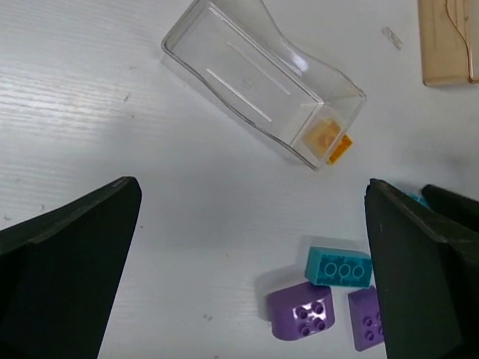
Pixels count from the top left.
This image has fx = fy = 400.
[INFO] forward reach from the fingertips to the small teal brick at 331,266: 7.0 cm
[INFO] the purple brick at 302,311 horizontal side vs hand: right
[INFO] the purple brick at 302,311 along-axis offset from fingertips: 2.7 cm
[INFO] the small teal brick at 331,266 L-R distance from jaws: right: 7.4 cm
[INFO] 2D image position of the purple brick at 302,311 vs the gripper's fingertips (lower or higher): lower
